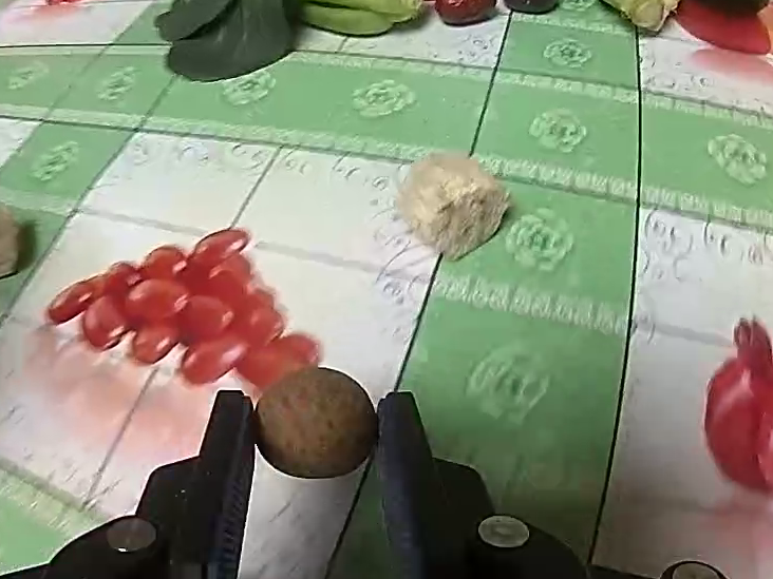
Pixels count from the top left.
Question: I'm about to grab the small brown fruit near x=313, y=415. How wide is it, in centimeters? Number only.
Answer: 2.1

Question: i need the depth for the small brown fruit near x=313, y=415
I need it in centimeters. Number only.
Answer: 11.1

